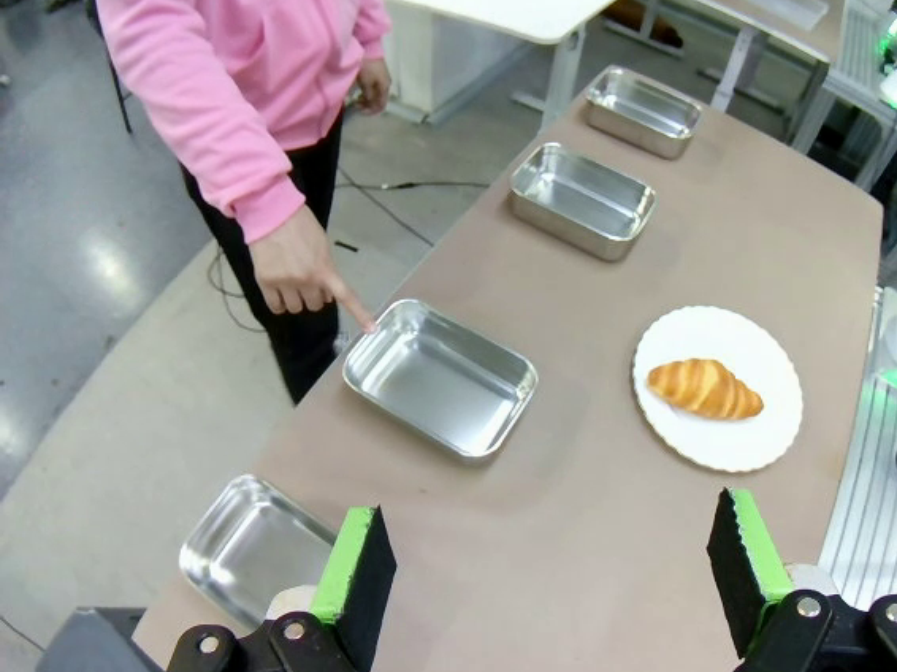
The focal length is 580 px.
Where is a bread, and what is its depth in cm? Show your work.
Position in the image: (706, 389)
Edge pixels: (702, 417), (707, 358)
Size in pixels = sqrt((707 - 702)^2 + (417 - 358)^2) = 59 px
Real size ≈ 6.8 cm
Depth = focal length * real size / size in pixels = 580 * 6.8 / 59 = 66.8 cm
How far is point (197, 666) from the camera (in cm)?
8.3
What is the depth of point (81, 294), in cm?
166.4
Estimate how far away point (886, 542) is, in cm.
73.6
